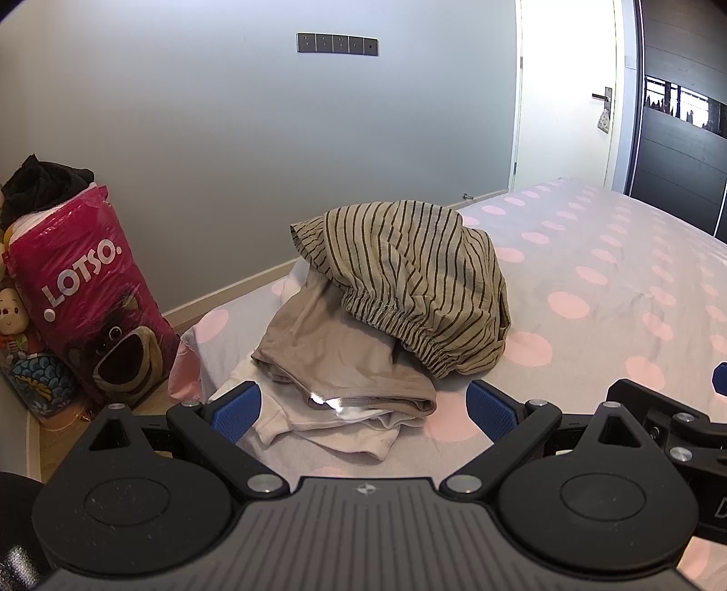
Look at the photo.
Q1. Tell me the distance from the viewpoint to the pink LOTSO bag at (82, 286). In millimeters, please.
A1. 657 mm or so.

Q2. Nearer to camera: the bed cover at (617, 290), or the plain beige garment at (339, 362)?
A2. The plain beige garment is closer to the camera.

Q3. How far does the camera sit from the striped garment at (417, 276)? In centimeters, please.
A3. The camera is 35.4 cm from the striped garment at (417, 276).

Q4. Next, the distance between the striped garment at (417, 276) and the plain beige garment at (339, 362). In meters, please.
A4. I get 0.121 m.

